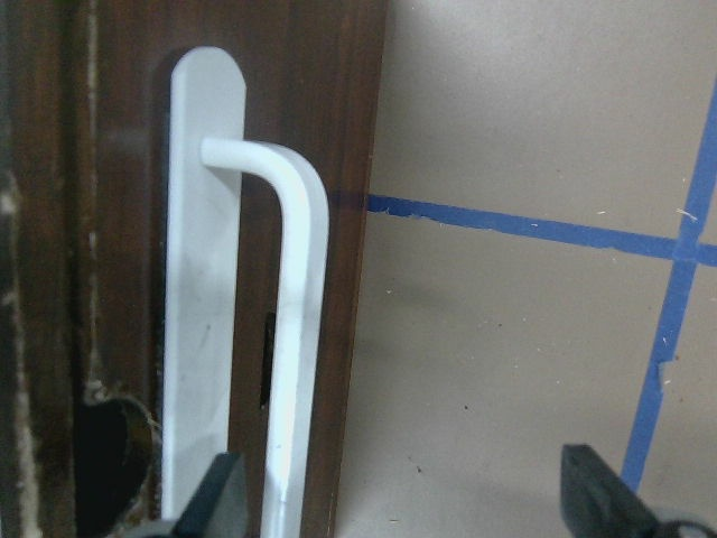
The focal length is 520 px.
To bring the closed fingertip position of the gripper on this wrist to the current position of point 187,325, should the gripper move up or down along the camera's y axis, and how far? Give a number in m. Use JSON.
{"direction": "up", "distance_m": 0.044}

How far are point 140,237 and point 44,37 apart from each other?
0.04 meters

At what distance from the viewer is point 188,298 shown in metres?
0.13

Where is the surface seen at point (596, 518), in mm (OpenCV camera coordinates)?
(56, 59, 123)

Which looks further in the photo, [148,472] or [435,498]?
[435,498]

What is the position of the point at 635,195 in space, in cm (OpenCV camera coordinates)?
(13.0, -3.5, 24.4)

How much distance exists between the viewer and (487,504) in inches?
11.67

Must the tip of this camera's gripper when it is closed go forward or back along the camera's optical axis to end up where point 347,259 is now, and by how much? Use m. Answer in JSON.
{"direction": "forward", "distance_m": 0.112}

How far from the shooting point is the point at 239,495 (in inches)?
5.50

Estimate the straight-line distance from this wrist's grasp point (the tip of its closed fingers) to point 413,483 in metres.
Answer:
0.17

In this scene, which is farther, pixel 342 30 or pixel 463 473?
pixel 463 473

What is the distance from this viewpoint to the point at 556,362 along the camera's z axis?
0.27 m

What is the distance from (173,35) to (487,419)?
244 millimetres

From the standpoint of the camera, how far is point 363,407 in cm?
31.3

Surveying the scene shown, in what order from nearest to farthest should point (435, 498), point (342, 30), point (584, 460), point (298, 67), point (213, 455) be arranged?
point (584, 460), point (213, 455), point (298, 67), point (342, 30), point (435, 498)

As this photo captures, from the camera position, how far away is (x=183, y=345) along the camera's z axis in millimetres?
135

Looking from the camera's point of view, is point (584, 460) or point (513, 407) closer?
point (584, 460)

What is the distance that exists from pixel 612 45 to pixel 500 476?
0.23 metres

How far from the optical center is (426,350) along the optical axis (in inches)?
11.53

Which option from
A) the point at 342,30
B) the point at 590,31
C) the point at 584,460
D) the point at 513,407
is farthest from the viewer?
the point at 513,407

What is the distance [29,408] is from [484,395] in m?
0.23

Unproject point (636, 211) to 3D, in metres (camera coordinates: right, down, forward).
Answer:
(0.131, -0.028, 0.245)

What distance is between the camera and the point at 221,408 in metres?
0.16

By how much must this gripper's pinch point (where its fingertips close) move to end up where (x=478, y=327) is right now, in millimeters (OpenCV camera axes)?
(52, -27, 120)

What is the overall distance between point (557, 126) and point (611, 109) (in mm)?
24

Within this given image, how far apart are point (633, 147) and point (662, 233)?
43 millimetres

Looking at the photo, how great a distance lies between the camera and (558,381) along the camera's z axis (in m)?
0.27
